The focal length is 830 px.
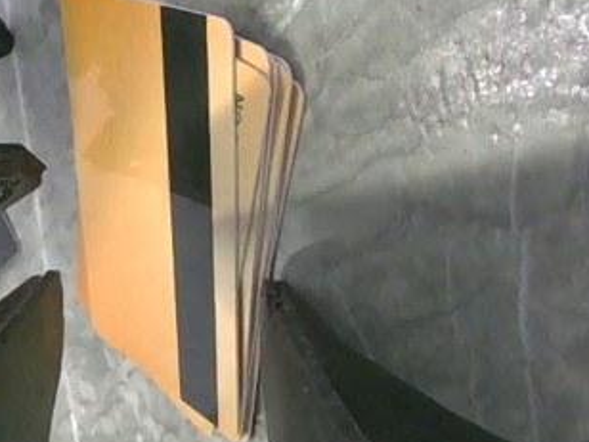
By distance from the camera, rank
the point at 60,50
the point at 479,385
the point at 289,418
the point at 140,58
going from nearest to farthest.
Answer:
the point at 289,418 < the point at 479,385 < the point at 140,58 < the point at 60,50

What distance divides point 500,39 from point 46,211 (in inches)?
5.71

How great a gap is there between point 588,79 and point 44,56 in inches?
5.22

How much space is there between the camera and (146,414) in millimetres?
208

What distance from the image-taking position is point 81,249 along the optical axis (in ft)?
0.65

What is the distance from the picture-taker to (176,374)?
0.18 meters

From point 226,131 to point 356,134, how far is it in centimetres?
2.5

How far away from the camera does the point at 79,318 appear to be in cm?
22.1

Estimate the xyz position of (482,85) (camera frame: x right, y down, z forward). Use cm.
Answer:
(2.4, -1.7, 10.9)

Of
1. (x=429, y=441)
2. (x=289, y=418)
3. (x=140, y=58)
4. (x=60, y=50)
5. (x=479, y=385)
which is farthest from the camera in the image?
(x=60, y=50)

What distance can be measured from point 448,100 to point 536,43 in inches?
0.59

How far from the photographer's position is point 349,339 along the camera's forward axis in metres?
0.14

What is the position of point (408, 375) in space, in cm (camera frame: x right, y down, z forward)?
(1.7, 2.4, 13.6)

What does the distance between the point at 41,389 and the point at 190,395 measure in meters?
0.06

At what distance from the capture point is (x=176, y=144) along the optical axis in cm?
15.2

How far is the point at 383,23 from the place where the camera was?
0.385ft

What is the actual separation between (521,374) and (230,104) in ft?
0.20

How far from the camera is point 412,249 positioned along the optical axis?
0.13 metres

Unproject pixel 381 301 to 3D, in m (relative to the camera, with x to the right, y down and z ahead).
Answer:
(0.013, 0.013, 0.135)

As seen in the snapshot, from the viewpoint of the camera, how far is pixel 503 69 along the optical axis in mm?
107

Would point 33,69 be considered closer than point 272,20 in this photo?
No

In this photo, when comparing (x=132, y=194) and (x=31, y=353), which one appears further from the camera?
(x=132, y=194)

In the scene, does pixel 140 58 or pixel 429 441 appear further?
pixel 140 58
